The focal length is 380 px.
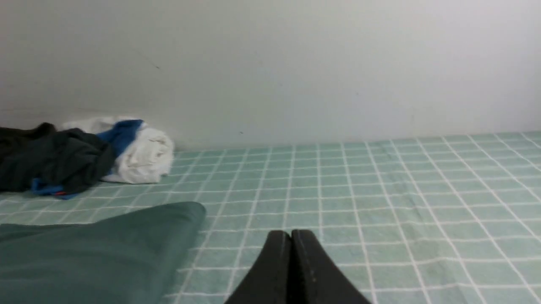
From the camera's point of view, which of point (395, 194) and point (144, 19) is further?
point (144, 19)

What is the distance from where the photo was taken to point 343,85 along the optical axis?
0.737 metres

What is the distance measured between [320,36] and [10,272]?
0.576m

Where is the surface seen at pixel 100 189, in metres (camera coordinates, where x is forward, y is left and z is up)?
(0.660, 0.305, -0.053)

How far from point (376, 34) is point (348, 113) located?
15.6 cm

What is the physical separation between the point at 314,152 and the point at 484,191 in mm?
302

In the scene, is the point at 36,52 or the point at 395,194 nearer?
the point at 395,194

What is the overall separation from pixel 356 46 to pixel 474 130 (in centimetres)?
29.3

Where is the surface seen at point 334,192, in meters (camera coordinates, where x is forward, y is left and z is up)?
(0.579, -0.085, -0.051)

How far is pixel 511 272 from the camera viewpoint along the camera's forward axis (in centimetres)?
38.7

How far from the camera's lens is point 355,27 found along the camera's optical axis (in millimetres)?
686

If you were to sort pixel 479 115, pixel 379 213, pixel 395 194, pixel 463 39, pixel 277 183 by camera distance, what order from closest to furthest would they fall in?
pixel 379 213 < pixel 395 194 < pixel 277 183 < pixel 463 39 < pixel 479 115

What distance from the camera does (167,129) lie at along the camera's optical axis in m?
0.812

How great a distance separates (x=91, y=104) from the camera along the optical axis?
807mm

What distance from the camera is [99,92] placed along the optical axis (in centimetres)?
79.2

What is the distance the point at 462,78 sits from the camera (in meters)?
0.714

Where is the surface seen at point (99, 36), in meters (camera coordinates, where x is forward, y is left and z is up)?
(0.740, 0.343, 0.235)

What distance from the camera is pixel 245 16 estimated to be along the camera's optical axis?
0.695 meters

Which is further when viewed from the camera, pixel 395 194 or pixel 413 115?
pixel 413 115

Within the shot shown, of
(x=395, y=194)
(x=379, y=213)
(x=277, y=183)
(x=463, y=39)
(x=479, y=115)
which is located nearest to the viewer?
(x=379, y=213)

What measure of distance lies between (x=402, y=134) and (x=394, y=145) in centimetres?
4.0

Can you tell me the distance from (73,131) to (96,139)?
41 millimetres

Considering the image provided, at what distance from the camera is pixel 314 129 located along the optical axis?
78.3 centimetres
